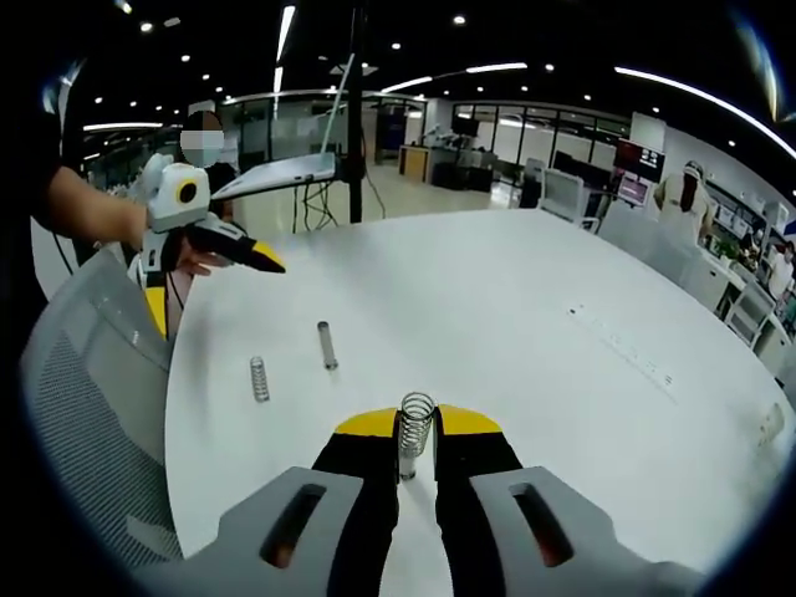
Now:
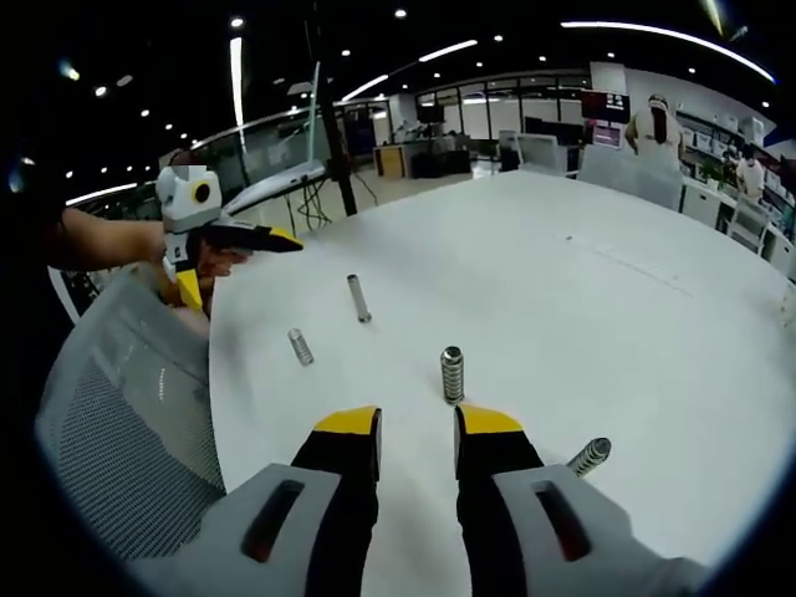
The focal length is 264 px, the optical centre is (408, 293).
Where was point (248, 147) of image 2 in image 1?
[279, 114]
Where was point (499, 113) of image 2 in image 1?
[531, 141]
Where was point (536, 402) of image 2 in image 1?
hidden
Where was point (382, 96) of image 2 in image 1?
[422, 97]
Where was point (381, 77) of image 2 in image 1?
[425, 78]
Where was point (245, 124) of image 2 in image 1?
[281, 92]
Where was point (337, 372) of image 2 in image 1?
[290, 418]
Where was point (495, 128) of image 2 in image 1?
[524, 154]
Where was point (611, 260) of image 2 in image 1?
[606, 346]
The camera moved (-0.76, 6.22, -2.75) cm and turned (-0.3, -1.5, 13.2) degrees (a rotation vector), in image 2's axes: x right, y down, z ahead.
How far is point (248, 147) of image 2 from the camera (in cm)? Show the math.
Match in image 1: (279, 114)
Lens distortion: too large to triangulate
Estimated depth ≈ 421.7 cm
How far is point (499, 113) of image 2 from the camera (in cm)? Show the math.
Match in image 1: (531, 141)
Lens distortion: too large to triangulate
Estimated depth ≈ 462.7 cm
